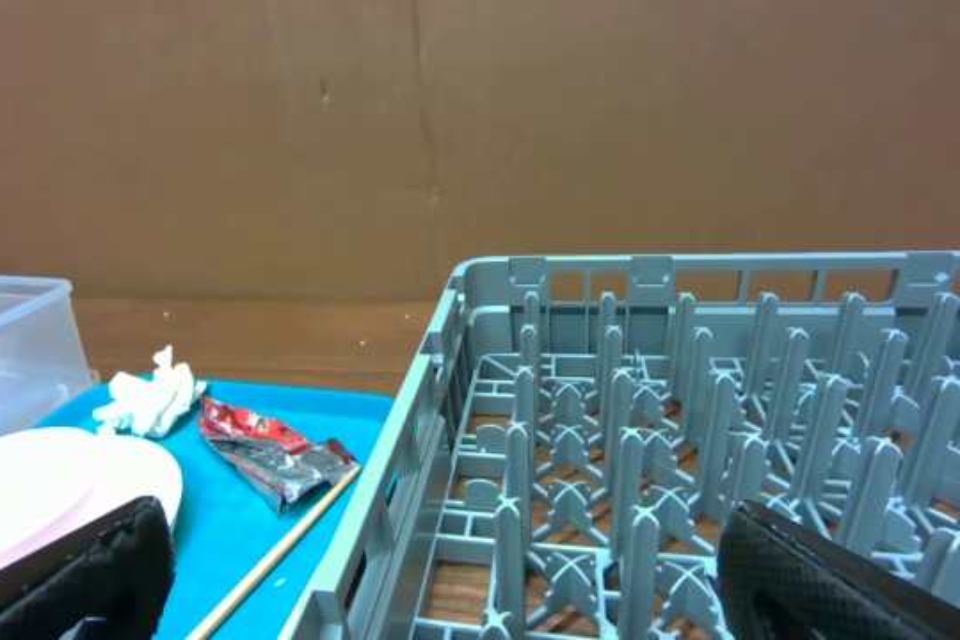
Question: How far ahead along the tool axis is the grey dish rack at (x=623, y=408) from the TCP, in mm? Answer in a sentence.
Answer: In the gripper's forward direction, the gap from the tips to the grey dish rack measures 195 millimeters.

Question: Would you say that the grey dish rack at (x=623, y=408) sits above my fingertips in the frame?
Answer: Yes.

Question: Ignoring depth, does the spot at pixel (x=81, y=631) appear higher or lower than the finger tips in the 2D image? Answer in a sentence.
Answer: The spot at pixel (x=81, y=631) is lower in the 2D image.

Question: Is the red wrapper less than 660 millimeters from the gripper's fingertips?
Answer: Yes.

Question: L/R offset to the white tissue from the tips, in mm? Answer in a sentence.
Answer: The TCP must translate sideways to align with the white tissue, by 228 millimeters left.

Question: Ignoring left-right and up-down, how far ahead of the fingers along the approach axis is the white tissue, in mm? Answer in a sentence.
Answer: Along the tool axis, the white tissue sits beyond the tool tip by 307 millimeters.

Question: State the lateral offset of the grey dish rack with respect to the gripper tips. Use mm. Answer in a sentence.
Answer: Lining my fingers up with the grey dish rack takes a sideways move of 97 millimeters right.

